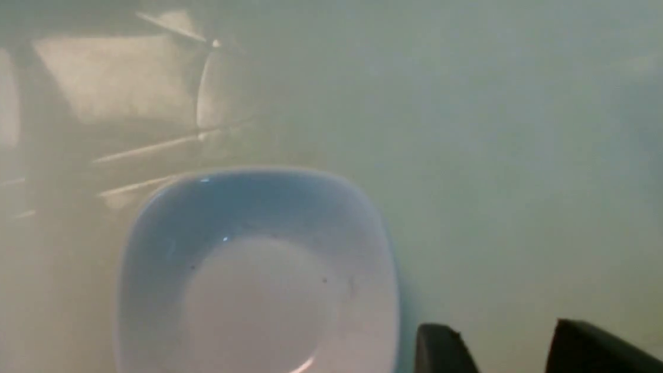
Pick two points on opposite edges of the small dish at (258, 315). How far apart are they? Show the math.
Actual span ≈ 12.7 cm
Edge pixels: (117, 296), (398, 296)
Span in pixels = 398 - 117 = 281 px
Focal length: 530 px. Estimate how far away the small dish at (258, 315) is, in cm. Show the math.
Distance from the camera = focal length × actual span / span in pixels = 530 × 12.7 / 281 = 24.0 cm
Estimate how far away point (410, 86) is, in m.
0.280
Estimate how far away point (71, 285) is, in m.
0.263
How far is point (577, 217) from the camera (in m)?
0.266
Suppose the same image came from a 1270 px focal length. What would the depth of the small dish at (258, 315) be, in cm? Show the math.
Distance from the camera = focal length × actual span / span in pixels = 1270 × 12.7 / 281 = 57.4 cm
